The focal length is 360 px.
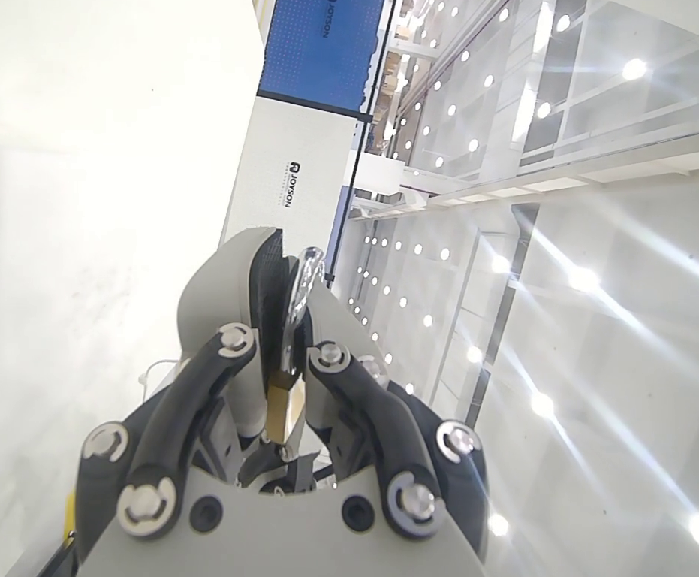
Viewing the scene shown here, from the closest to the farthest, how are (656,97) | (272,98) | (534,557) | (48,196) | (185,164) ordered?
(48,196), (185,164), (272,98), (656,97), (534,557)

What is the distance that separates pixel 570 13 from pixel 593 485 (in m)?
7.356

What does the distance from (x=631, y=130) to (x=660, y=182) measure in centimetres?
81.6

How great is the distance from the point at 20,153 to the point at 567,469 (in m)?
7.103

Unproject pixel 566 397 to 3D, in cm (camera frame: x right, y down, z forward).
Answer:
(328.7, 165.9, 599.3)

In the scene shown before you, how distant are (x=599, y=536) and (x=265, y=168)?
20.868ft

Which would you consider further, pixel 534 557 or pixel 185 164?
pixel 534 557

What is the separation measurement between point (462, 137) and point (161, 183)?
8681mm

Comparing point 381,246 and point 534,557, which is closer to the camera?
point 534,557

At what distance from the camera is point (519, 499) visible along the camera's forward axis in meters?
6.384

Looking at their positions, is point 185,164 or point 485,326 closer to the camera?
point 185,164

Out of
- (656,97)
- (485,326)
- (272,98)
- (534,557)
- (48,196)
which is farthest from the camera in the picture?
(485,326)

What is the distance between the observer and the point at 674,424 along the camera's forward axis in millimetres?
4714

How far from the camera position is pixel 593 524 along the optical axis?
5.314 metres

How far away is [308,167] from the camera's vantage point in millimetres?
2991

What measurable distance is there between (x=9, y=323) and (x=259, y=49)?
0.568 meters

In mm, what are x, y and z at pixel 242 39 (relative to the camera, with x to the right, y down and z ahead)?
(-144, -344, 453)

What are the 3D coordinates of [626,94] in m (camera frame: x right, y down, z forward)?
(3.921, -2.729, 5.241)

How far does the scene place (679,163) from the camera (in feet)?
15.460

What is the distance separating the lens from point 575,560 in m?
5.432

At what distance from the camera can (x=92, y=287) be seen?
0.831 ft

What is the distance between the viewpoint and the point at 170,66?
279mm

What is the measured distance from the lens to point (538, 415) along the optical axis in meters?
6.357
